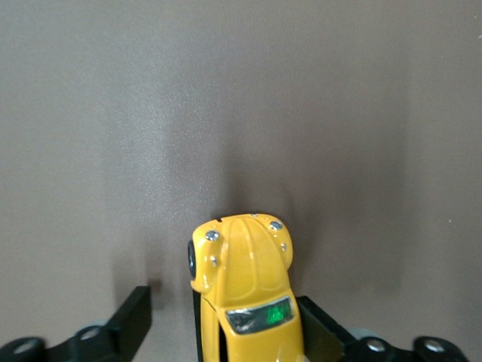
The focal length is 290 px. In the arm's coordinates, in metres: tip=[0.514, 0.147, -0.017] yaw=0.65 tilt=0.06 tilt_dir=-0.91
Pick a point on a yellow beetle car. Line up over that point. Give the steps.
Yellow beetle car: pixel (248, 322)
Where the gripper would land: (225, 294)
Gap right in the picture ≈ 0.013 m
Gap up in the picture ≈ 0.015 m (measured in the arm's xy plane; from this camera angle, the point appears below the landing spot)
Picture right, in the arm's axes = (cos(yaw), sin(yaw)) = (cos(0.65), sin(0.65)) = (0.796, 0.605)
Picture up, in the arm's axes = (-sin(yaw), cos(yaw)) = (-0.605, 0.796)
Move = gap right · picture right + gap up · picture up = 0.013 · (0.796, 0.605) + 0.015 · (-0.605, 0.796) = (0.001, 0.020) m
Goal = tip + move = (0.514, 0.147) + (0.001, 0.020) = (0.515, 0.167) m
Length of the move = √(0.001² + 0.020²) = 0.02002 m
Already lined up (within 0.02 m)? 0.02002 ≥ 0.02, so no
